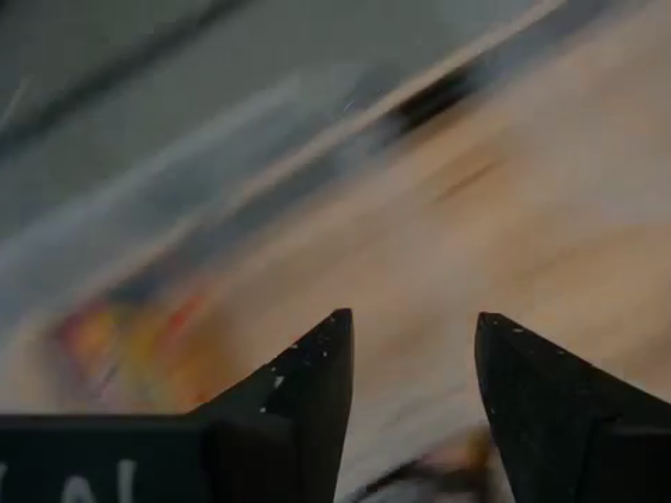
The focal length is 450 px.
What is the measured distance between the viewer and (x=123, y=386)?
398mm

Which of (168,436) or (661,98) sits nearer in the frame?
(168,436)

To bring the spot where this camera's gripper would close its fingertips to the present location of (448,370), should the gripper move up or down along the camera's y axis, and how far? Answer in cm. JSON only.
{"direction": "down", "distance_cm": 7.3}

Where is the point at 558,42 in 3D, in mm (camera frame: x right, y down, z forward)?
(192, -180, 372)

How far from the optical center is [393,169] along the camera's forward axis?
38.2 cm

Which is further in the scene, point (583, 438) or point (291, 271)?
point (291, 271)

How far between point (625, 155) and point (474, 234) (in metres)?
0.14

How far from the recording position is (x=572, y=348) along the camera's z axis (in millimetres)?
329

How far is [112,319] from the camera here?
16.21 inches

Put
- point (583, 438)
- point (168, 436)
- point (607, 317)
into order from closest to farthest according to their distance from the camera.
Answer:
point (168, 436) < point (583, 438) < point (607, 317)

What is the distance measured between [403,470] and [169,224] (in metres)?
0.29

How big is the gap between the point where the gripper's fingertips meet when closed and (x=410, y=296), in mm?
257

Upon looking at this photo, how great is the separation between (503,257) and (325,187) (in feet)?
0.53

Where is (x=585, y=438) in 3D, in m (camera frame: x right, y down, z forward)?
(0.034, 0.026, 0.058)

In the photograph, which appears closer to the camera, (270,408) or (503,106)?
(270,408)

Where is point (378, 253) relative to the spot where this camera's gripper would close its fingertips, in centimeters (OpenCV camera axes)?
(1.5, -1.8, 26.5)

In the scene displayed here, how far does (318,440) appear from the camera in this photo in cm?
6.9

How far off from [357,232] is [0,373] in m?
0.34

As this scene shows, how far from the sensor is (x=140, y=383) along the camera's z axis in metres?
0.40

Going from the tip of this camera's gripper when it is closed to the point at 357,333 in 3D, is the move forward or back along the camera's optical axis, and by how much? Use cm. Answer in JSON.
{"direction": "forward", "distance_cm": 25.7}

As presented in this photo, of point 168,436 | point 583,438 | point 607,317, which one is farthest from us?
point 607,317

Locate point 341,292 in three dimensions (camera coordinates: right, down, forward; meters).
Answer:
(0.006, 0.034, 0.373)

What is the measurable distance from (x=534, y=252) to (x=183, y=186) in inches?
12.15

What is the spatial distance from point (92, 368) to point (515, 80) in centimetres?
43.8

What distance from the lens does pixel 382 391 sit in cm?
35.3

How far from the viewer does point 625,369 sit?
31.8 centimetres

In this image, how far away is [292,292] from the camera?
382 mm
